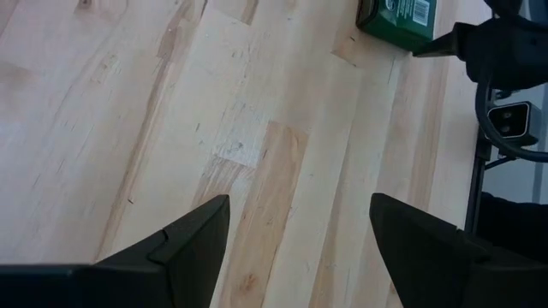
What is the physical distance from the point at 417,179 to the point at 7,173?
0.372 metres

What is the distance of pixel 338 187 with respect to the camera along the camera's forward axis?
28.1cm

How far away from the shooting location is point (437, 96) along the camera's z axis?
340mm

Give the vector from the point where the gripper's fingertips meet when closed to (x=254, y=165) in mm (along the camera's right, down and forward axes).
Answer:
(-30, -11, 144)

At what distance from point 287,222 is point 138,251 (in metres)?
0.205

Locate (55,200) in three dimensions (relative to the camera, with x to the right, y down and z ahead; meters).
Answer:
(-0.162, 0.032, 0.201)

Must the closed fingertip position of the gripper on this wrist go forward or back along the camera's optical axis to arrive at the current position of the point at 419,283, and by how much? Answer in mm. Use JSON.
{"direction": "back", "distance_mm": 33}

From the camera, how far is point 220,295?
0.235m

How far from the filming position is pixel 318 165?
27.6 centimetres

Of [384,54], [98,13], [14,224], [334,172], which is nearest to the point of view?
[14,224]

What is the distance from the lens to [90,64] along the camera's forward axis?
215mm

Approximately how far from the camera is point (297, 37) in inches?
11.03

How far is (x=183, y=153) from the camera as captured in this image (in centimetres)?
23.3

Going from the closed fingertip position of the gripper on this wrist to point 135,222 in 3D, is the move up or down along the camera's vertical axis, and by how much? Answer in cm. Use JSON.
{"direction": "down", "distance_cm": 3.2}

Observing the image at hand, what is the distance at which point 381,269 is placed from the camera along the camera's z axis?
11.45 inches

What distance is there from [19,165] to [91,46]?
4.03 inches

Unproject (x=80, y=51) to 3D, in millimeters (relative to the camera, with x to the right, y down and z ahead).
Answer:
(-153, -82, 213)

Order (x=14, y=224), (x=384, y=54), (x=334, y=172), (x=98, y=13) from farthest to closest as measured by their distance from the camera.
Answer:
(x=384, y=54) > (x=334, y=172) > (x=98, y=13) > (x=14, y=224)

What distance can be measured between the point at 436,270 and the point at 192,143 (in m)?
0.206

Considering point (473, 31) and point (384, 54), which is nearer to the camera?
point (473, 31)

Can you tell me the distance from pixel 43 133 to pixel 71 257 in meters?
0.094

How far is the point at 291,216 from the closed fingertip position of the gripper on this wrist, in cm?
15.7

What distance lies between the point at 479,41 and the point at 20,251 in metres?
0.360

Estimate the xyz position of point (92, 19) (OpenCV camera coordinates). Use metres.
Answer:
(-0.146, -0.109, 0.218)

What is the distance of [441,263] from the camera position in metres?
0.067

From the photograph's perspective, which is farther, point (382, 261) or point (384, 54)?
point (384, 54)

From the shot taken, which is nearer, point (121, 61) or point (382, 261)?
point (121, 61)
